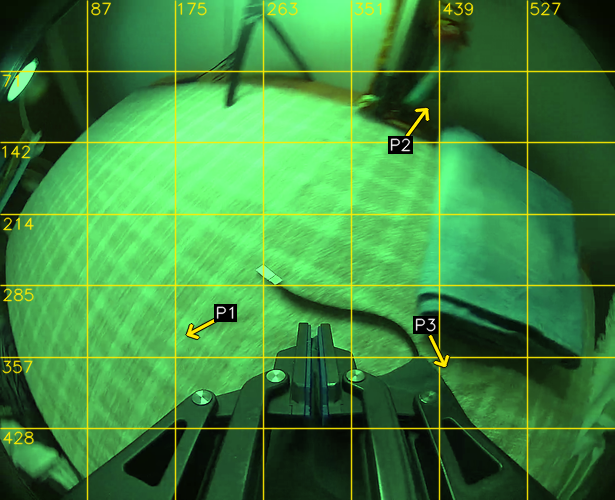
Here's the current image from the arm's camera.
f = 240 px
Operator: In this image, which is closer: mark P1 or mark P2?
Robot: mark P1
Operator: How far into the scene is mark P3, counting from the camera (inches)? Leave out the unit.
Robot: 5.6
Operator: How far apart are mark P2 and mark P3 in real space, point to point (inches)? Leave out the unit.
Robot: 12.8
